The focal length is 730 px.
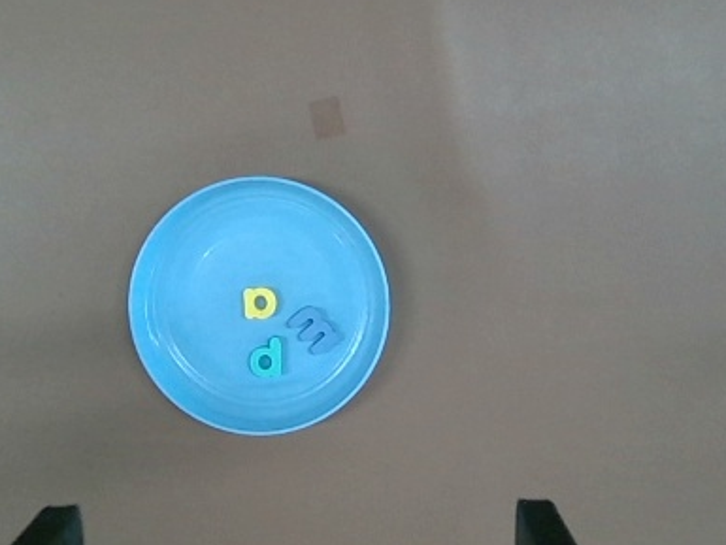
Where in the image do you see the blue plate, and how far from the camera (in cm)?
(195, 347), 57.3 cm

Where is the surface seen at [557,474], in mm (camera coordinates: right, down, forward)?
(156, 162, 599)

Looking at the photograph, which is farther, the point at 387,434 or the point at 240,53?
the point at 387,434

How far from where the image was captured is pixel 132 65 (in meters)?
0.554

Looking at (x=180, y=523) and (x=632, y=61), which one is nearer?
(x=632, y=61)

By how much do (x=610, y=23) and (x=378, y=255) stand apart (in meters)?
0.253

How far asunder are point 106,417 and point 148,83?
26.7cm

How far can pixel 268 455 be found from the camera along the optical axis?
1.945ft

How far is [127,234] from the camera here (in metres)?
0.570

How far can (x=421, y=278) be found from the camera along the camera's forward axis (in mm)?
578

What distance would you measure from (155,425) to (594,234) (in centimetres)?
38.1

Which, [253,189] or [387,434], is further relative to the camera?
[387,434]

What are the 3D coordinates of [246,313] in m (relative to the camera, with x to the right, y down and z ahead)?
(-0.092, 0.032, 0.573)

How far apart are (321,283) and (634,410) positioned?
0.271 metres

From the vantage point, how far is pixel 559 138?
22.31 inches

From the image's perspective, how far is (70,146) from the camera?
0.561 meters

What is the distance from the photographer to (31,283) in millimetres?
573

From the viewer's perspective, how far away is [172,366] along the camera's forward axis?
1.865ft
